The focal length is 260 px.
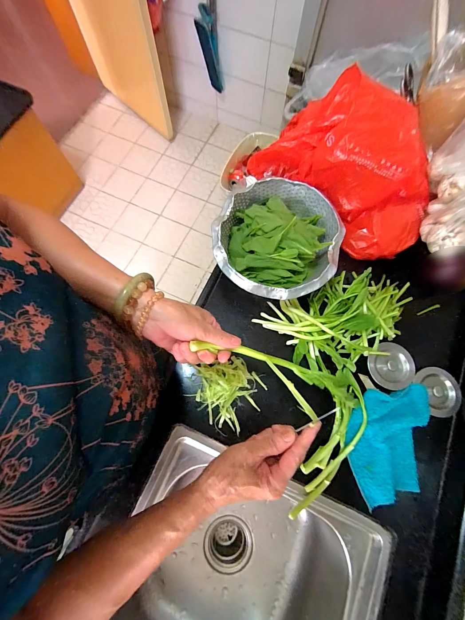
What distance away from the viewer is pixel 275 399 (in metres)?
0.490

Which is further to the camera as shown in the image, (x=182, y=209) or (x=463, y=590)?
(x=182, y=209)

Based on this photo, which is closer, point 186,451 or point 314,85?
point 186,451

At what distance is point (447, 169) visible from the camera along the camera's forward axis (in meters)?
0.444

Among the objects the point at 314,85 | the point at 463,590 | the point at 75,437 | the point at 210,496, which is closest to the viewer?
the point at 75,437

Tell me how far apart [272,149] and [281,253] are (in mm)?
206

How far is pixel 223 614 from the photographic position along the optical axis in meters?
0.580

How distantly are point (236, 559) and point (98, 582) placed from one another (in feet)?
1.588

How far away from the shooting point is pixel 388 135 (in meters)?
0.386

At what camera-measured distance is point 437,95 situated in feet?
1.519

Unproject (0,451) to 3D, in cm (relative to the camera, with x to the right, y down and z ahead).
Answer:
(-14.1, 8.6, 15.9)

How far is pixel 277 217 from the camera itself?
0.471 m

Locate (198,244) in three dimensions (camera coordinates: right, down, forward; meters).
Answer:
(-0.195, -0.372, 1.489)

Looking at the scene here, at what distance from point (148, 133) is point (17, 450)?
2.060 metres

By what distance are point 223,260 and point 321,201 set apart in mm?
226

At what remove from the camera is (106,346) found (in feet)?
0.916

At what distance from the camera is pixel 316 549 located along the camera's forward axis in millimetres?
595

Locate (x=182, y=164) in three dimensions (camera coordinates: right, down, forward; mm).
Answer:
(-318, -929, 1672)

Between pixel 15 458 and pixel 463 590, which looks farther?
pixel 463 590

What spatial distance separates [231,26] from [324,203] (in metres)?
1.322

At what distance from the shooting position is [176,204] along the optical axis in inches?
62.13

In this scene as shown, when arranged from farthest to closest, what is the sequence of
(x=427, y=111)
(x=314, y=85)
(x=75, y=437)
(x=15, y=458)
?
1. (x=314, y=85)
2. (x=427, y=111)
3. (x=75, y=437)
4. (x=15, y=458)
